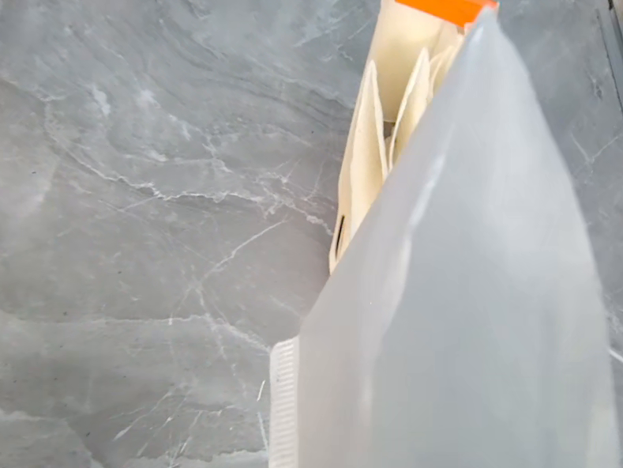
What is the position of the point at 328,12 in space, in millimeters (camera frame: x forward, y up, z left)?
(410, 157, -13)

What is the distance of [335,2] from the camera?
16.25 inches

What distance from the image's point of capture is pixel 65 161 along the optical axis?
0.367 meters

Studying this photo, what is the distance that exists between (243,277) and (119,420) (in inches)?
4.36

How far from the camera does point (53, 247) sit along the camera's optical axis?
349 millimetres

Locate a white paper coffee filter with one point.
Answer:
(460, 329)

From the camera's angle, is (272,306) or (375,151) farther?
(272,306)

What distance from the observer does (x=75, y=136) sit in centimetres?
37.3

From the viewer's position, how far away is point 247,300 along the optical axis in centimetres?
34.4

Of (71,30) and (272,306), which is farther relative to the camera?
(71,30)

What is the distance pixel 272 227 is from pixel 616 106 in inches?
10.58

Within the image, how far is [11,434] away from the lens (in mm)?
316

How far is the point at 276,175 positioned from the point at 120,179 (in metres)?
0.106

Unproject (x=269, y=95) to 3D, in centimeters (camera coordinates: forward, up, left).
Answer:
(38.8, 9.3, 3.0)

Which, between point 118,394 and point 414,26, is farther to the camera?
point 118,394

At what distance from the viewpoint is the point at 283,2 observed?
0.411 m

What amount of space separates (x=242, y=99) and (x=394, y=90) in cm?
15.1

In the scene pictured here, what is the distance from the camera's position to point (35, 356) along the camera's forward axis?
329 mm
